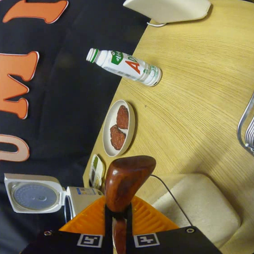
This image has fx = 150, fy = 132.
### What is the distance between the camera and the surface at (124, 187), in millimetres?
Around 89 mm.

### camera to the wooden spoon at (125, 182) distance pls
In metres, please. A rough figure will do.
Around 0.09 m.

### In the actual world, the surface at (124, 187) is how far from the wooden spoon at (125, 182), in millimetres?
Around 5 mm.

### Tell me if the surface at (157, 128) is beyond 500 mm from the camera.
No.

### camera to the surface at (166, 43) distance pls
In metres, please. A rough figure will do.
Around 0.34 m.

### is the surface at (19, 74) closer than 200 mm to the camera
No.

